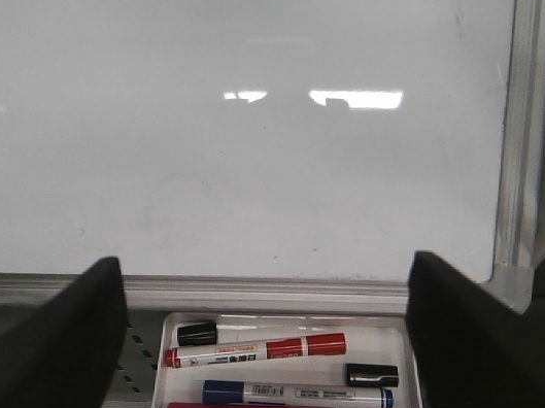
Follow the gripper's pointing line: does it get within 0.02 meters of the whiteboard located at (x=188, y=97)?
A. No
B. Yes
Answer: A
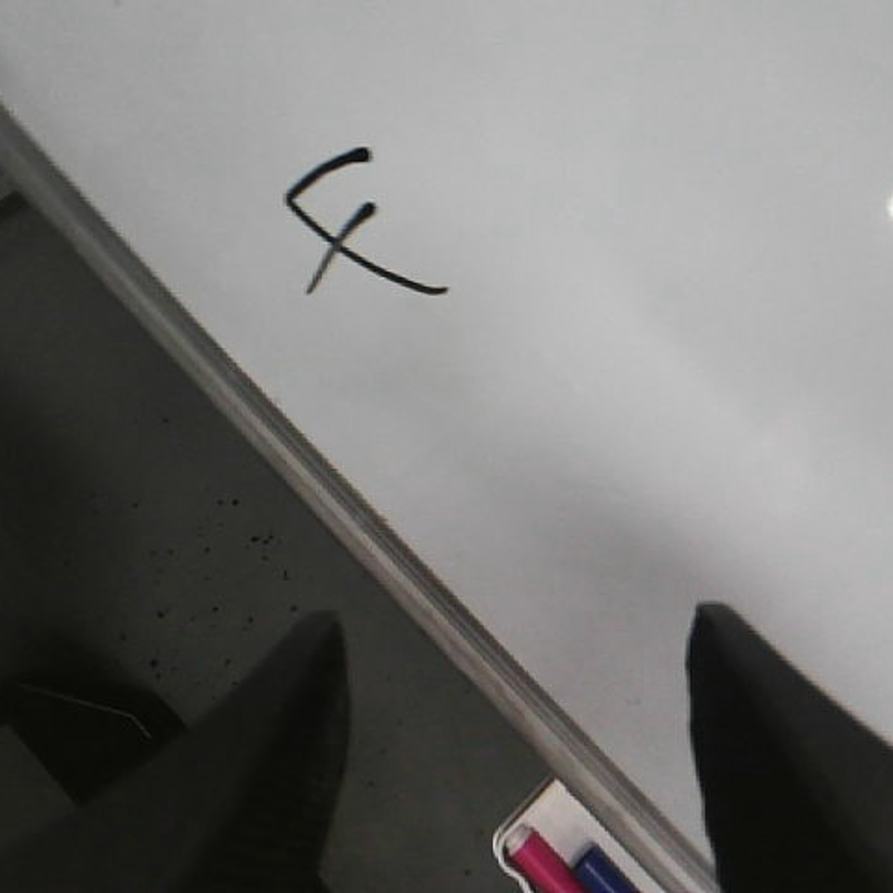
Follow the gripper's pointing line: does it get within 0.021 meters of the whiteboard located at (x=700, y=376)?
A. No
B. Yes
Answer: A
